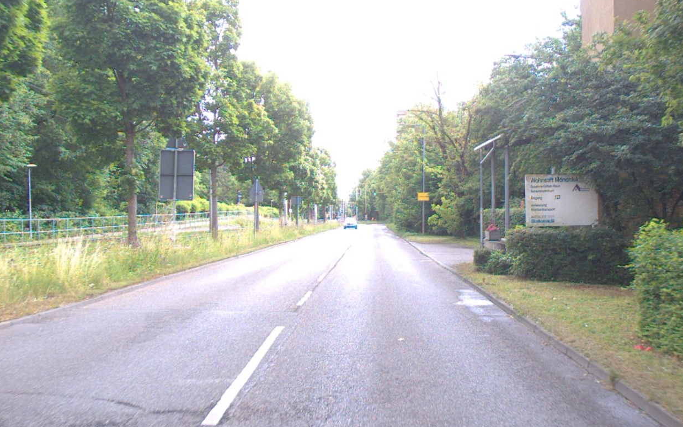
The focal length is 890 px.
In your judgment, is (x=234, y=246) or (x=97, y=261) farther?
(x=234, y=246)

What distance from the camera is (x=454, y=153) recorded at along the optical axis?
183 feet

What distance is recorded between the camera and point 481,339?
11.5 metres

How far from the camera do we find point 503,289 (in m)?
17.8

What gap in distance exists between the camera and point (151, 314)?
1412cm

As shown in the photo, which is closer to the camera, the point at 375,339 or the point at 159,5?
the point at 375,339

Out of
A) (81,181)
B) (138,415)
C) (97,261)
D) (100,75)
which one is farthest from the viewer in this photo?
(81,181)

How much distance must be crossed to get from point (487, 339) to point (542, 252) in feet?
29.3

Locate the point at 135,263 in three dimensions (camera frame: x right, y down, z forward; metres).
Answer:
(-4.79, 1.12, 20.97)

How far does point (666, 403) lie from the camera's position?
6977 millimetres

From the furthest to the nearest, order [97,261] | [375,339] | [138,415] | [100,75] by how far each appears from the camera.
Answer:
[100,75]
[97,261]
[375,339]
[138,415]

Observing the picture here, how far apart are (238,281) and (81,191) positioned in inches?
1704

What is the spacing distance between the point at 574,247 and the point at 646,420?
15.5m

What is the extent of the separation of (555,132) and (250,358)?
14.2 metres

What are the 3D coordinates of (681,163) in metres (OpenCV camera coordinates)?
(7.06, -0.98, 18.17)

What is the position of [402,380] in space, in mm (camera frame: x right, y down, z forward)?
(590, 1535, 8579)

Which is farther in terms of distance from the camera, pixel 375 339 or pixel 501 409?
pixel 375 339

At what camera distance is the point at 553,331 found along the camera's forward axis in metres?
11.5

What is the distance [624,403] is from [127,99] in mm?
19932

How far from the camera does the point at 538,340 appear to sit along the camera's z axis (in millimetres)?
11386

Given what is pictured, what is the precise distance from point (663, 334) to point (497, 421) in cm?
373

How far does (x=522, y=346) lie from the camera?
1087 centimetres

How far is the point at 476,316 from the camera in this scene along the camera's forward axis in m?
14.2
